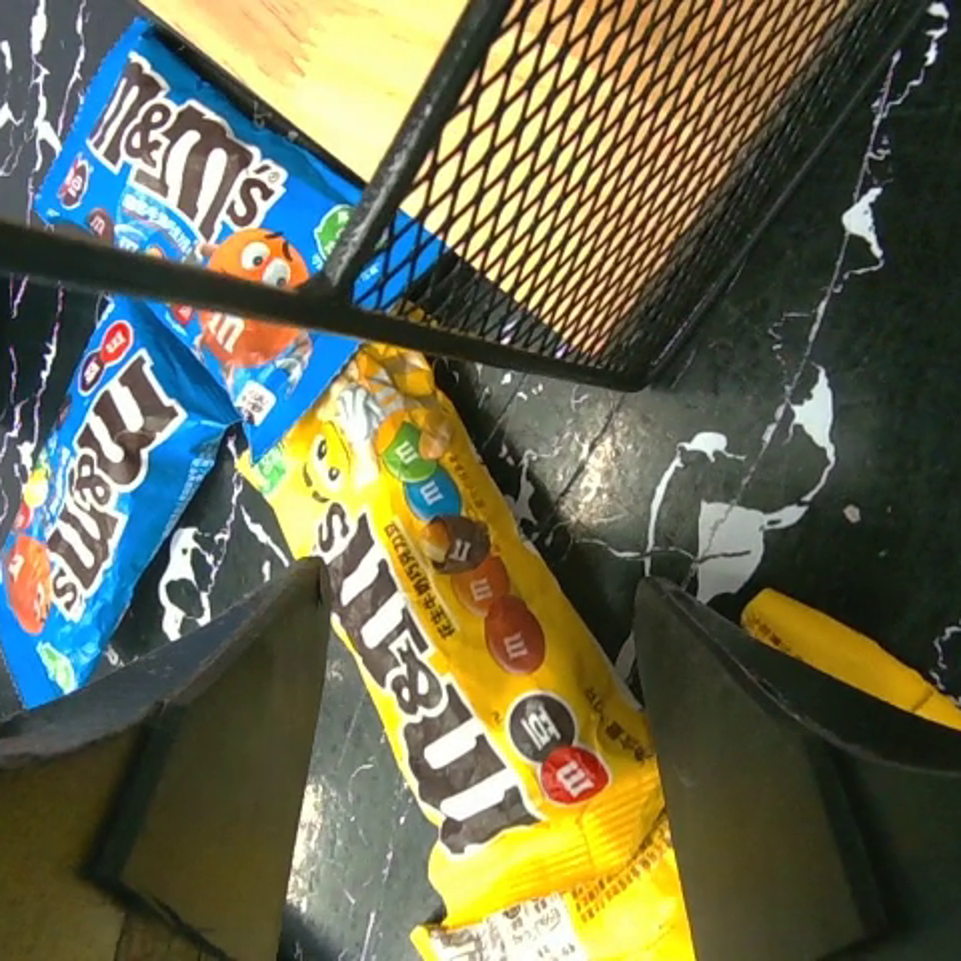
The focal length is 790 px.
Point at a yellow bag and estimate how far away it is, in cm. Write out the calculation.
Pixel: (521, 741)
Endpoints: (342, 375), (576, 884)
Size in the image = √((576 − 342)² + (884 − 375)²) = 560 px
Real size ≈ 11.2 cm
Depth = focal length × real size / size in the image = 790 × 11.2 / 560 = 15.8 cm
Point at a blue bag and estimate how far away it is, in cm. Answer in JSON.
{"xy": [125, 459], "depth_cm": 20.5}
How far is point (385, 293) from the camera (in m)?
0.086
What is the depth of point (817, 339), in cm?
14.0
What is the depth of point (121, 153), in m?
0.199
